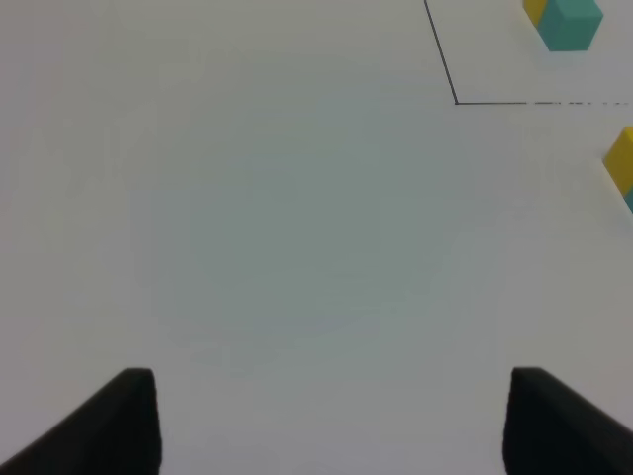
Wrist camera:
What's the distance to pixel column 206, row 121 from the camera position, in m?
~0.438 metres
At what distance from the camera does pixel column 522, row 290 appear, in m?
~0.359 metres
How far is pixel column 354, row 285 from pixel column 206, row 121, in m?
~0.175 metres
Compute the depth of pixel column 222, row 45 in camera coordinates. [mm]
~496 millimetres
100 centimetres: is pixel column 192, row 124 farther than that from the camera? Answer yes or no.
no
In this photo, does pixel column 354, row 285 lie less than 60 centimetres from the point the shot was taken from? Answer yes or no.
yes
